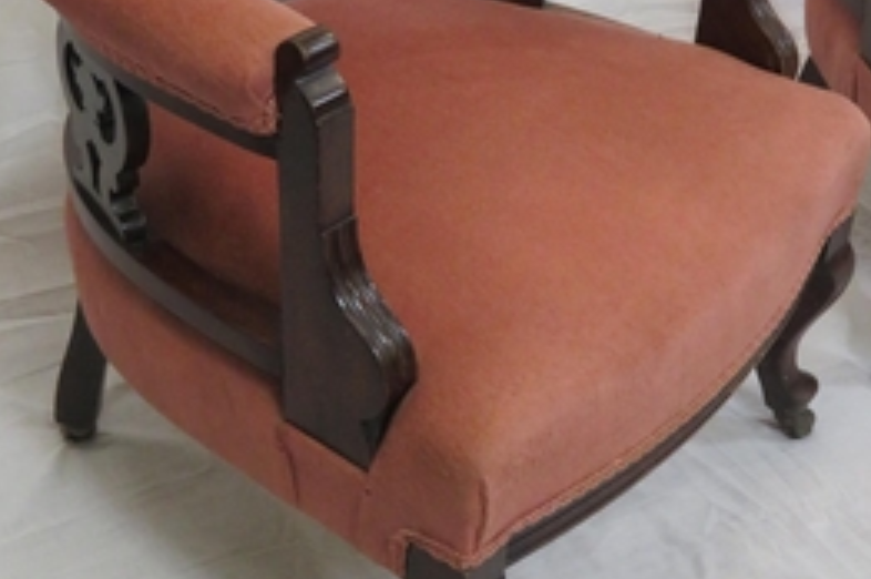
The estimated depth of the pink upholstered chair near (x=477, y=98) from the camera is 164 cm.
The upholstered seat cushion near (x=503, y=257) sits 149 cm from the camera.
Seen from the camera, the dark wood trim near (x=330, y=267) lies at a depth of 142 cm.
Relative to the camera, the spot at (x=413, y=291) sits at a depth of 147 cm.
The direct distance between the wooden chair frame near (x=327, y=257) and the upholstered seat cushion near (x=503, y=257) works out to 13 cm.
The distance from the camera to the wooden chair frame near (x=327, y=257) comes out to 141 cm.
